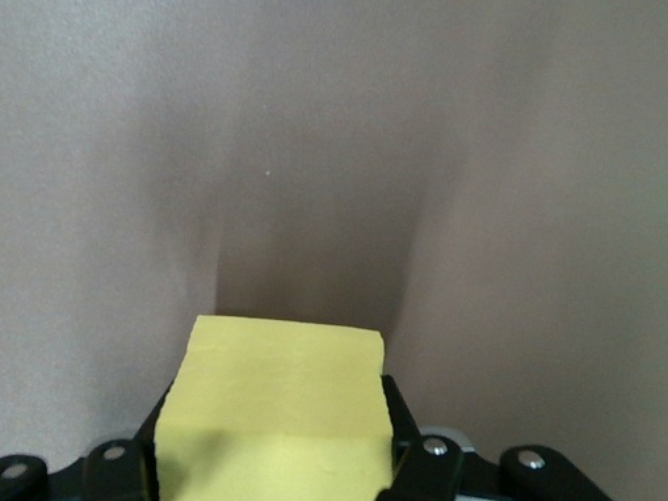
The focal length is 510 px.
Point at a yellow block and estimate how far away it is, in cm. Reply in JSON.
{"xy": [272, 432], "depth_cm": 11.3}
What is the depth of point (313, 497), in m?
0.12
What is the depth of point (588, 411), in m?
0.24
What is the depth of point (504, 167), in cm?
20.3
